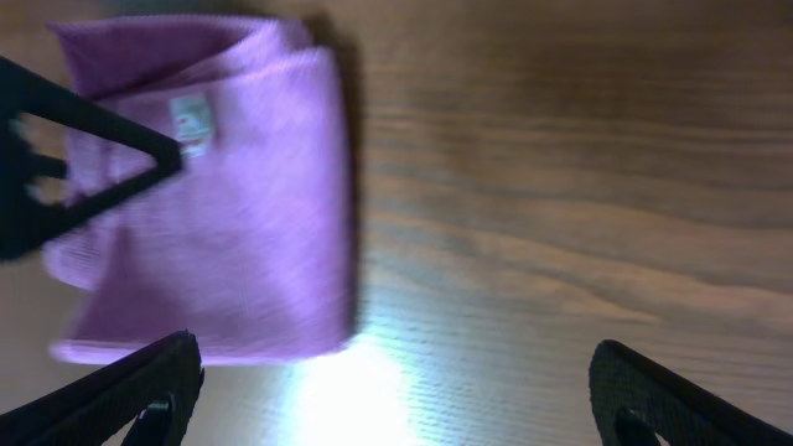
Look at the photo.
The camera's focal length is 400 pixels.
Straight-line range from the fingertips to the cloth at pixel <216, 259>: 0.162 metres.
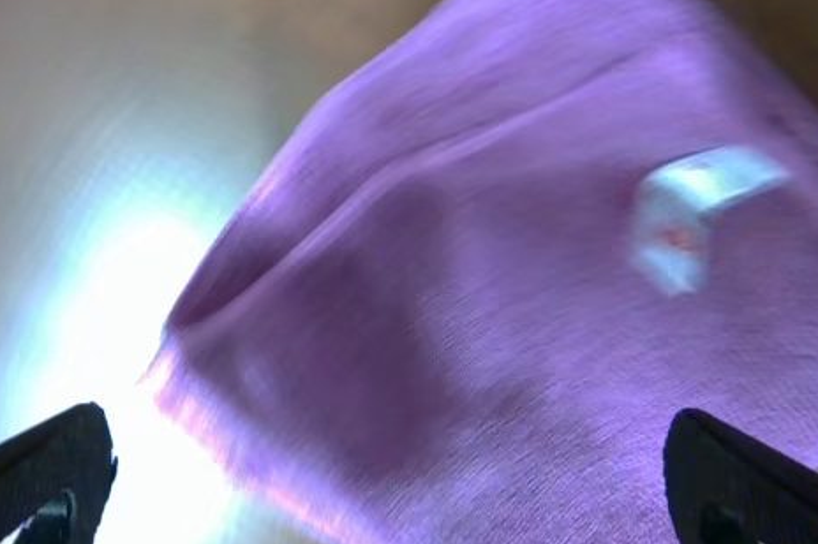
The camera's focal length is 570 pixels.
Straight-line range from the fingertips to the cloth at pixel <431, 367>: 0.063 metres.
